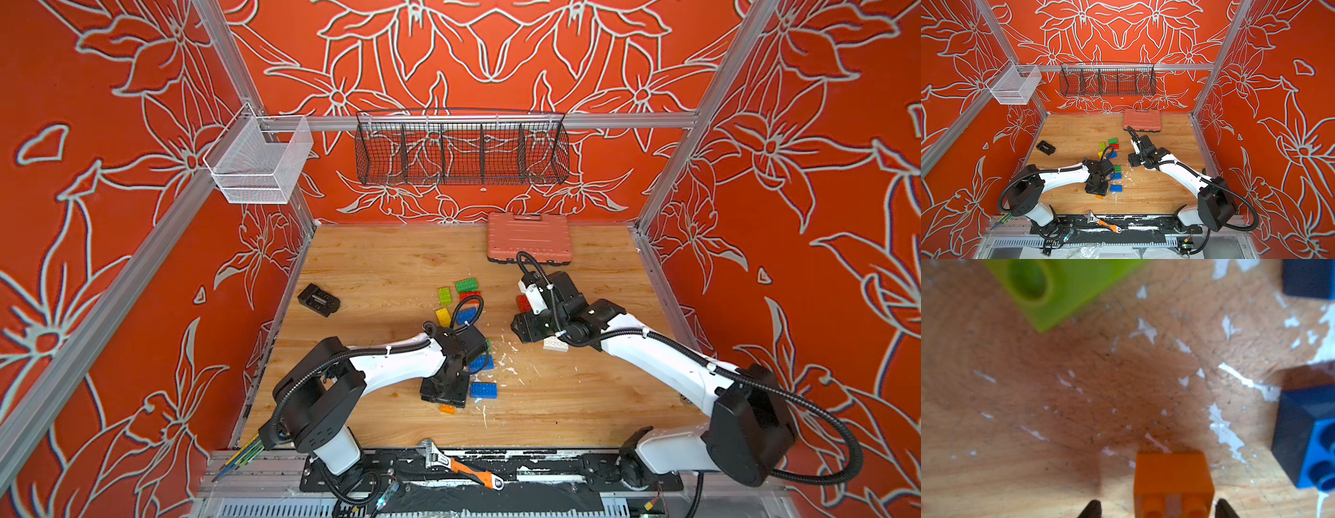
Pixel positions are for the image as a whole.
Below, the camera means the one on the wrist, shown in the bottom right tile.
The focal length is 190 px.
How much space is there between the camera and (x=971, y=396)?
8.4 cm

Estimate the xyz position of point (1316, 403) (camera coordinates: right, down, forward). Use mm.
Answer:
(66, 5, 59)

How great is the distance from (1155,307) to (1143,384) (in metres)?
0.026

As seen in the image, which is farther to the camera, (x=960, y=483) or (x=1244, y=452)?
(x=960, y=483)

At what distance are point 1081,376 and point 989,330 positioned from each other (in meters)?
0.031

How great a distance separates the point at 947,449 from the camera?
0.098m

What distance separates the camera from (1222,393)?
7.2 cm

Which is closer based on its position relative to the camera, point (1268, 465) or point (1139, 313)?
point (1139, 313)

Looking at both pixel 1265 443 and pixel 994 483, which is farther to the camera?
pixel 994 483

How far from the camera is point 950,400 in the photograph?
0.086 metres

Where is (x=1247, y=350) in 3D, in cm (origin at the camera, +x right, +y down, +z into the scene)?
(4.2, -1.3, 6.4)

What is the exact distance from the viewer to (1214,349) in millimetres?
65

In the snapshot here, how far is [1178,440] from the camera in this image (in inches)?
3.29

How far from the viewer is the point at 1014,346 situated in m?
0.073

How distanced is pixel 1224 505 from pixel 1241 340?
6.7cm

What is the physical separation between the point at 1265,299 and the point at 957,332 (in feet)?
0.328

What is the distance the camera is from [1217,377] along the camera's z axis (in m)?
0.069
